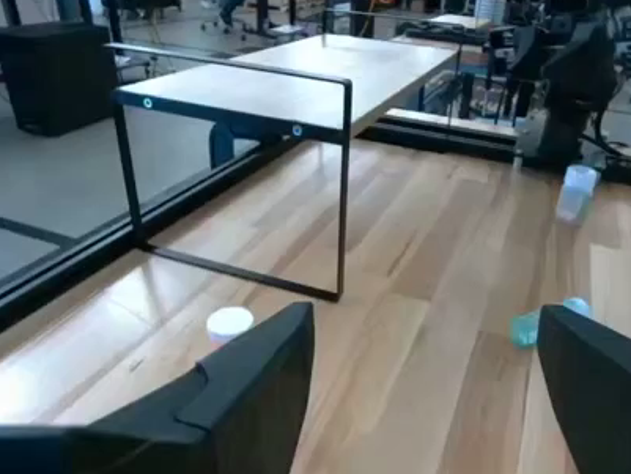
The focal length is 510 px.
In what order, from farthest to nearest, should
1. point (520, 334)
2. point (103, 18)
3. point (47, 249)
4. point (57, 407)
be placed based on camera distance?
point (103, 18), point (47, 249), point (520, 334), point (57, 407)

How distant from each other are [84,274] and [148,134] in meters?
2.859

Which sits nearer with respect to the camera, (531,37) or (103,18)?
(531,37)

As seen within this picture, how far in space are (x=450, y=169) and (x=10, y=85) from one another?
10.288 feet

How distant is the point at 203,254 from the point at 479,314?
0.251 meters

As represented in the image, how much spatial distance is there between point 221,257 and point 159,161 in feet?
7.977

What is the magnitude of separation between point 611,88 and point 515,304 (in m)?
0.371

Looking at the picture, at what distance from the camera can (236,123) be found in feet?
1.259

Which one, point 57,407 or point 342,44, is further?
point 342,44

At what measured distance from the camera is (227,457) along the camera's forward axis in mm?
62

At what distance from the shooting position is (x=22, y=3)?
363.4 cm

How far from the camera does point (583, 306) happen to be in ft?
1.215

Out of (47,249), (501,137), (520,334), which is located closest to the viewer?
(520,334)

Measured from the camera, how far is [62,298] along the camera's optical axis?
0.427 metres

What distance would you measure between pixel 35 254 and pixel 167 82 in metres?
1.859

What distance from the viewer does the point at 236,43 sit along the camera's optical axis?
174.78 inches

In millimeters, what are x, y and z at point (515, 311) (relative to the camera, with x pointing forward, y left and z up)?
(404, -166, -61)

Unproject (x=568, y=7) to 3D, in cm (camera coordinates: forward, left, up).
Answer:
(51.8, -27.4, 25.0)

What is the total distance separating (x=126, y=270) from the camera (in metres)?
0.460

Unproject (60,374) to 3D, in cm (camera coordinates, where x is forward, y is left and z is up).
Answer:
(35.5, 16.3, -8.9)

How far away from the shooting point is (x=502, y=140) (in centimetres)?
73.6

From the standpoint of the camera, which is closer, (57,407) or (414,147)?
(57,407)

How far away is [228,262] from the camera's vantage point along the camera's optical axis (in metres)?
0.472
